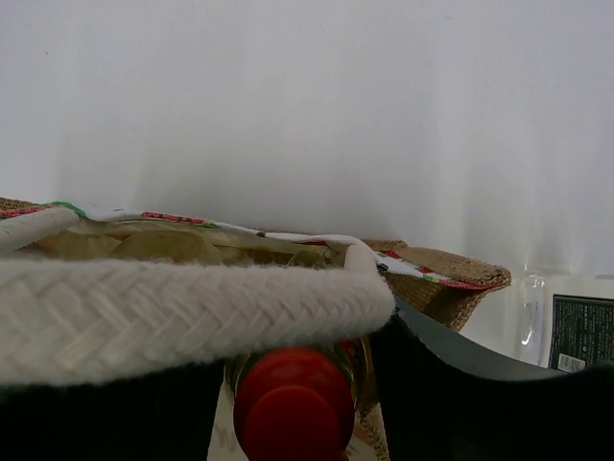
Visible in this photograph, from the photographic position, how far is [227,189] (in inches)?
11.58

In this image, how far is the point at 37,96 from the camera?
0.305 meters

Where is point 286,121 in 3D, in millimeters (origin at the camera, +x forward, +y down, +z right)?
(300, -90, -16)

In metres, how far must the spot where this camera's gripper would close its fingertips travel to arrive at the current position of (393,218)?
0.161

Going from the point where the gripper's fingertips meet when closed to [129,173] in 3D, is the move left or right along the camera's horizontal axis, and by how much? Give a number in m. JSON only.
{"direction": "left", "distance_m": 0.138}

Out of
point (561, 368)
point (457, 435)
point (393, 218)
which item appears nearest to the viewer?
point (457, 435)

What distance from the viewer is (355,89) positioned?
302mm

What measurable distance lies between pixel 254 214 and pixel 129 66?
164 mm

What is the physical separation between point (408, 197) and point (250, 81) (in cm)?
15.7

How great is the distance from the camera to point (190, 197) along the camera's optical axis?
29.4 cm

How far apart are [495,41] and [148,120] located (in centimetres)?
29.1

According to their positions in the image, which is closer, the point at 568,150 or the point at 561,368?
the point at 561,368

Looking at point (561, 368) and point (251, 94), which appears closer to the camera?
point (561, 368)

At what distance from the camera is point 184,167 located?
0.973ft

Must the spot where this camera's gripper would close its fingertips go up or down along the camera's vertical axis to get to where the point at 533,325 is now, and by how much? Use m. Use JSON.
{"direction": "down", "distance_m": 0.045}

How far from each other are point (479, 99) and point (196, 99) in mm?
228

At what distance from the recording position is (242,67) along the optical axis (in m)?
0.306

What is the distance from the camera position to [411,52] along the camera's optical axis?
30.5cm

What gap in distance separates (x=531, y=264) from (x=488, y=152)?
9.3cm

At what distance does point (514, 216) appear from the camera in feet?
0.947

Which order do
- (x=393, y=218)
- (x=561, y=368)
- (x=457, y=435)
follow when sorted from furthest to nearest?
(x=393, y=218)
(x=561, y=368)
(x=457, y=435)

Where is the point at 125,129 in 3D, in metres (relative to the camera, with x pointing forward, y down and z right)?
(0.301, -0.084, -0.147)

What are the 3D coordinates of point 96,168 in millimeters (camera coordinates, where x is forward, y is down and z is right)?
(298, -52, -168)

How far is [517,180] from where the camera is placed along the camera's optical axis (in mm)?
292

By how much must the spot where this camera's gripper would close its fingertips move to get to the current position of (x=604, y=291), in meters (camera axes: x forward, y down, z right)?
(0.047, 0.010, 0.161)

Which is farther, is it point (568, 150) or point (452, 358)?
point (568, 150)

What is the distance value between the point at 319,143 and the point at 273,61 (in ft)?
0.259
